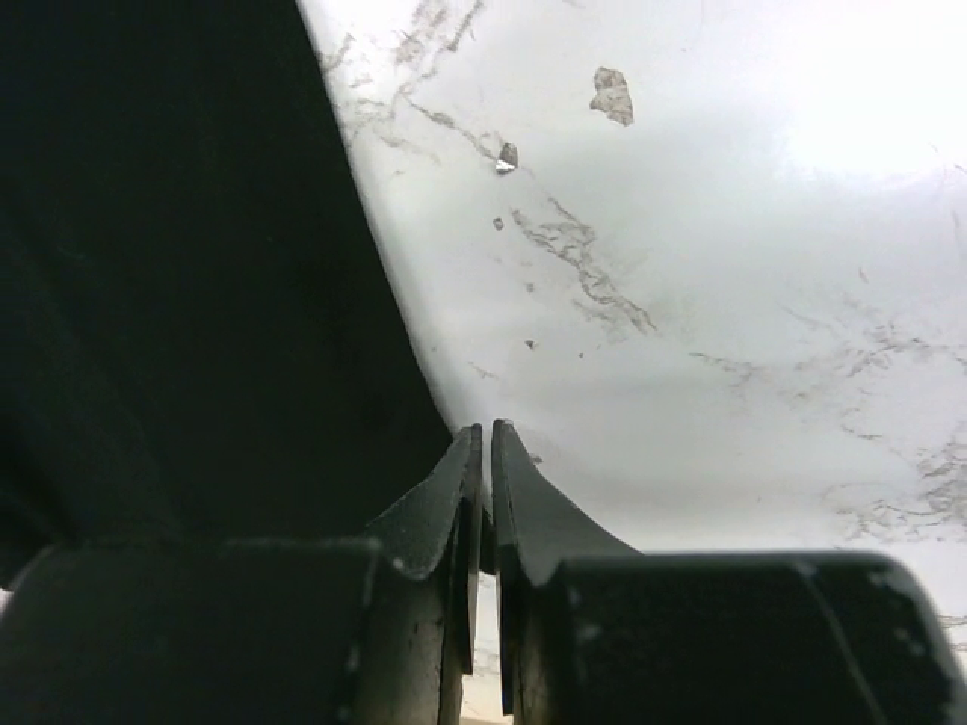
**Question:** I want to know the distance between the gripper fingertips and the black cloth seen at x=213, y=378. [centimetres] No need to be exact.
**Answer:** 9 cm

